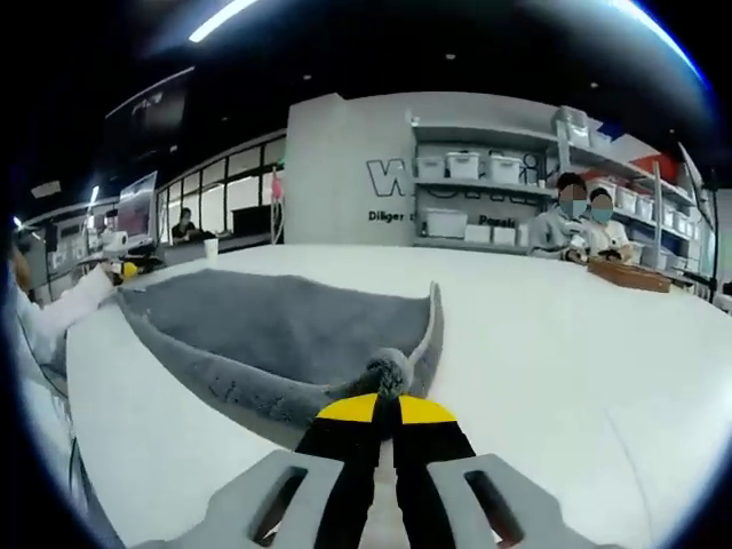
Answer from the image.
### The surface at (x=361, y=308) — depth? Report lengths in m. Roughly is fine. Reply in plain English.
From the viewpoint of this photo, the surface at (x=361, y=308) is 0.33 m away.

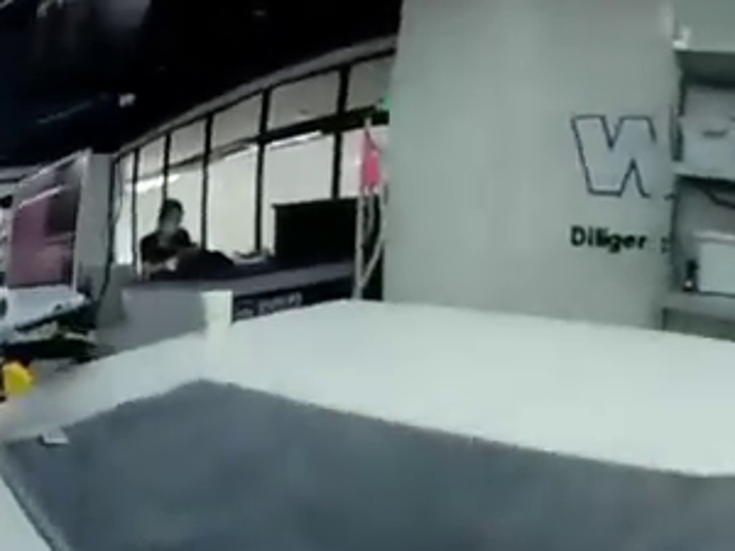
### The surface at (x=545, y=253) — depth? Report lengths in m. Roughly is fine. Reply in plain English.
From the viewpoint of this photo, the surface at (x=545, y=253) is 2.76 m away.

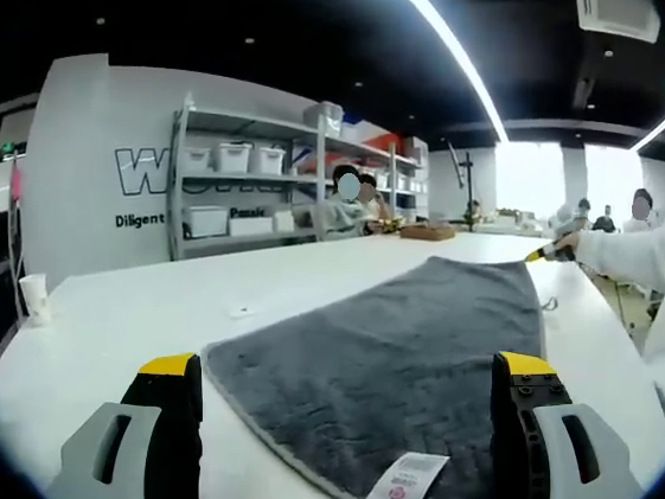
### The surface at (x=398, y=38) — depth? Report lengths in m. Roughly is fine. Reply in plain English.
From the viewpoint of this photo, the surface at (x=398, y=38) is 1.95 m away.

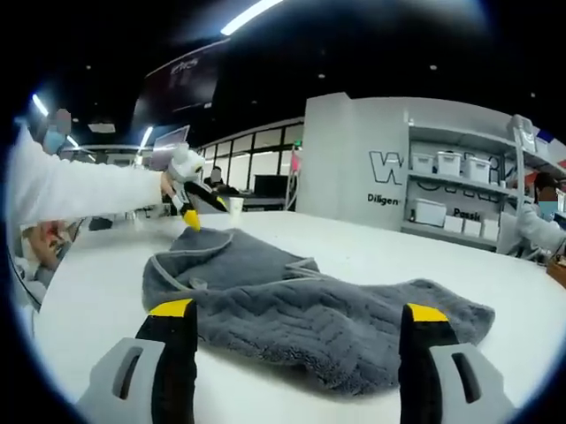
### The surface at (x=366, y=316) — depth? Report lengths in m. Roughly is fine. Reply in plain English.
From the viewpoint of this photo, the surface at (x=366, y=316) is 0.17 m away.

